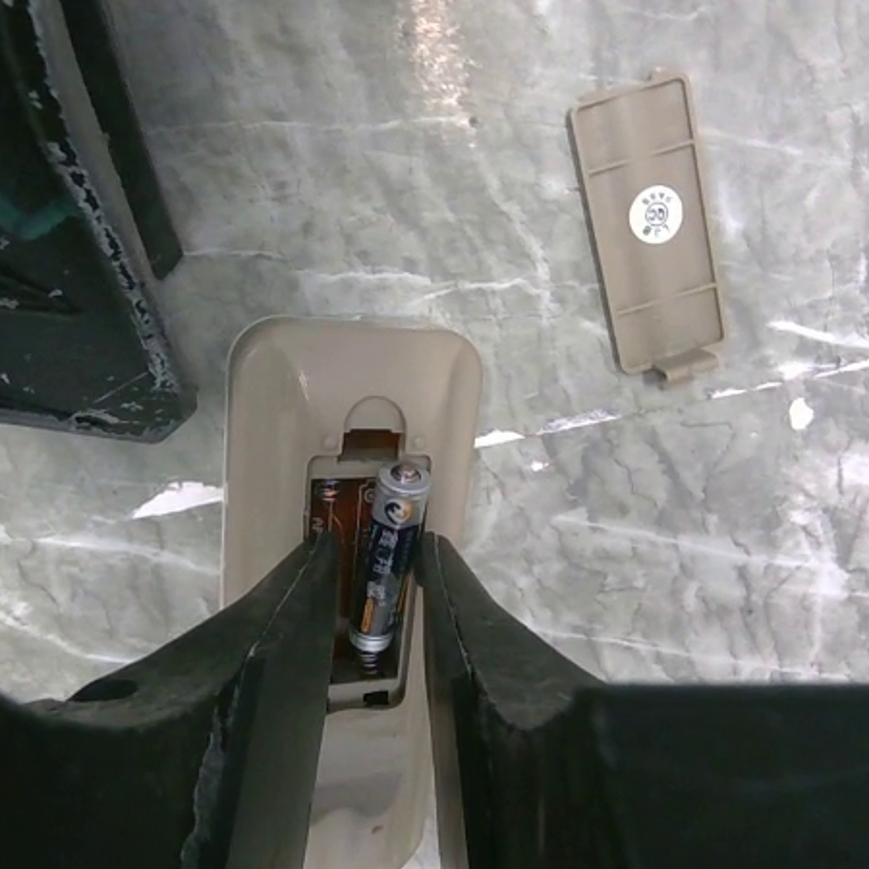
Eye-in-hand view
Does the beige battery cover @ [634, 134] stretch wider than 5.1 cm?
No.
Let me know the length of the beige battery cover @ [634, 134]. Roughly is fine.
Around 6 cm.
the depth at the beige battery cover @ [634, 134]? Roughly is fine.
Around 15 cm.
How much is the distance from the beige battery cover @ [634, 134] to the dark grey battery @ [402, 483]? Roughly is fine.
Around 8 cm.
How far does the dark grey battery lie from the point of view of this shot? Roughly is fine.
Around 14 cm.
